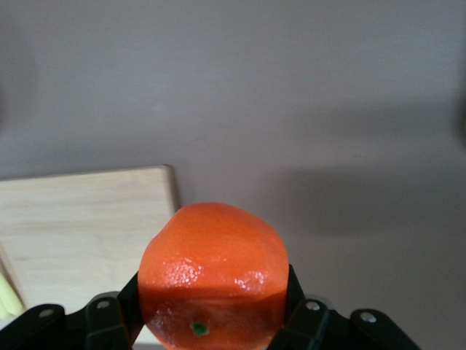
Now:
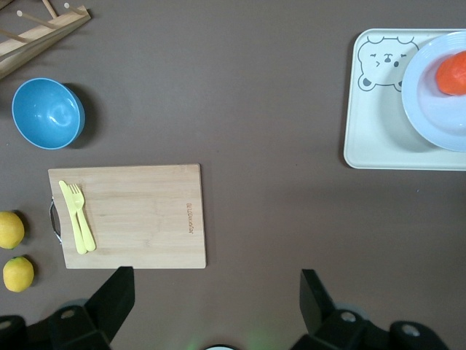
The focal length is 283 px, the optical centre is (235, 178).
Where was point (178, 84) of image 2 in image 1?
[107, 10]
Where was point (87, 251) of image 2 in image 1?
[10, 314]
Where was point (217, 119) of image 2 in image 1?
[190, 74]
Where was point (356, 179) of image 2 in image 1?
out of view
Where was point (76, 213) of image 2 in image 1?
out of view
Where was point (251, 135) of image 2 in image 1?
[261, 101]
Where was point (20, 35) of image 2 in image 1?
out of view
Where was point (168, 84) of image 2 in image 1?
[90, 15]
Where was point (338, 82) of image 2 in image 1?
out of view
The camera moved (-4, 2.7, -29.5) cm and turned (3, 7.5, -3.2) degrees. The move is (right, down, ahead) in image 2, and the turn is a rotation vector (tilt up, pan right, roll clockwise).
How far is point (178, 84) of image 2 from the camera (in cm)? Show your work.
Same point in image 1: (107, 10)
Lens distortion: small
With the camera's turn undone = (107, 10) rotated by (-3, -7.5, 3.2) degrees = (74, 11)
Shift in x = 74 − 178 = -104 px
Pixels from centre = 74 − 235 = -161 px
Depth = (focal length × move right − pixels from centre × move ahead) ÷ shift = (283 × (-4) − (-161) × (-29.5)) ÷ (-104) = (-1132 − 4749.5) ÷ (-104) = -5881.5 ÷ (-104) = 56.6 cm
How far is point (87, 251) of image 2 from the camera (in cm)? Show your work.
Same point in image 1: (10, 314)
Lens distortion: small
With the camera's turn undone = (10, 314) rotated by (-3, -7.5, 3.2) degrees = (-75, 336)
Shift in x = -75 − 87 = -162 px
Pixels from centre = -75 − 235 = -310 px
Depth = (focal length × move right − pixels from centre × move ahead) ÷ shift = (283 × (-4) − (-310) × (-29.5)) ÷ (-162) = (-1132 − 9145) ÷ (-162) = -10277 ÷ (-162) = 63.4 cm
